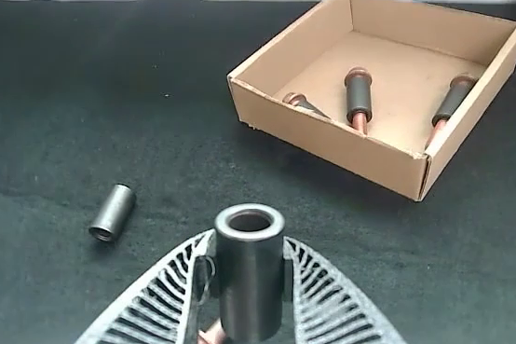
Where along the depth axis is the dark sleeve near 249,285, counting from the camera?
A: 5 inches
B: 8 inches
A
Checking: how far is the spare sleeve near 113,212 from my camera right now?
A: 12 inches
B: 6 inches
A
What depth does the camera see the worktop at?
A: 2 inches
B: 17 inches
C: 4 inches
D: 8 inches
B
